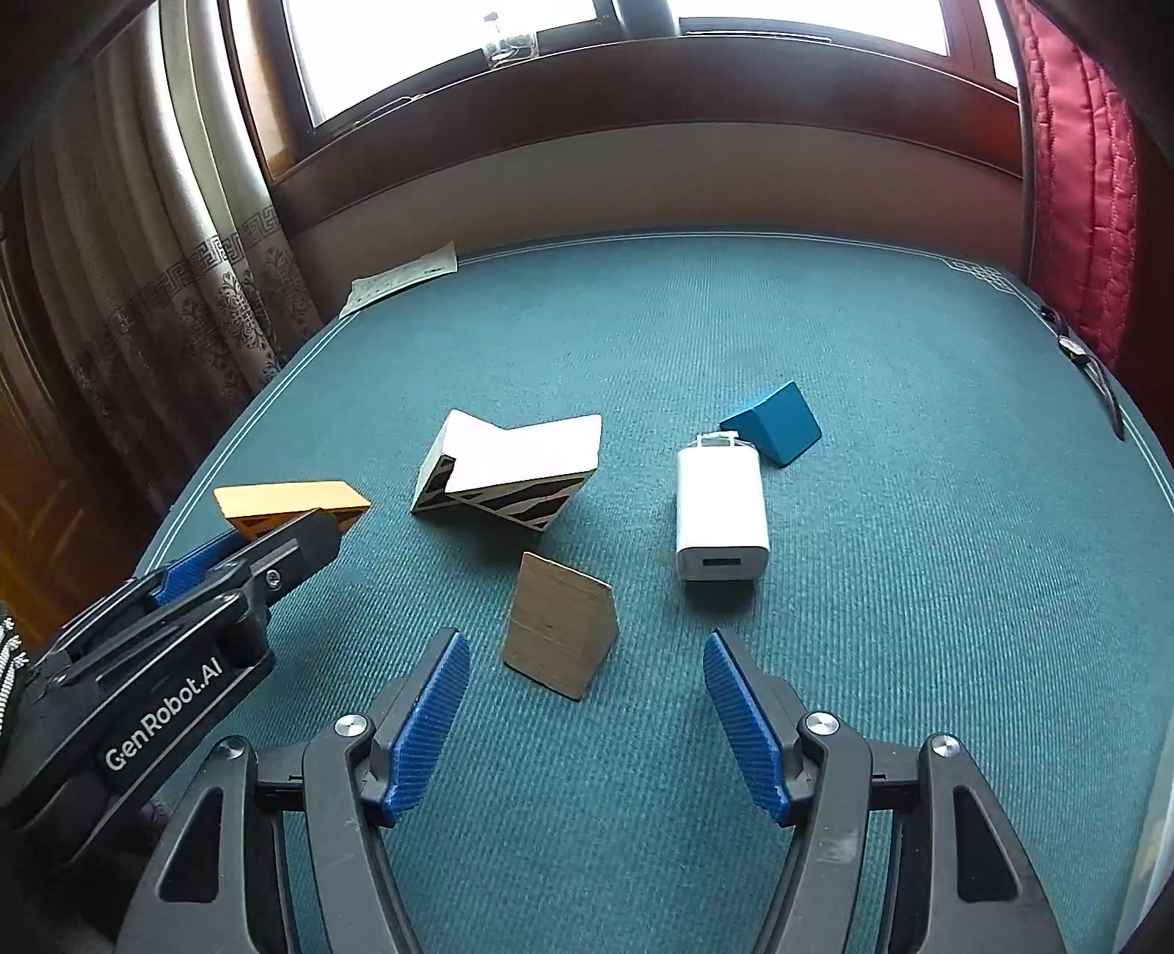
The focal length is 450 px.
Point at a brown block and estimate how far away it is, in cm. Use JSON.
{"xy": [564, 627], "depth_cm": 12.8}
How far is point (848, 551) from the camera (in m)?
0.141
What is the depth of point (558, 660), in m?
0.130
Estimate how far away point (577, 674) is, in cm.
12.8
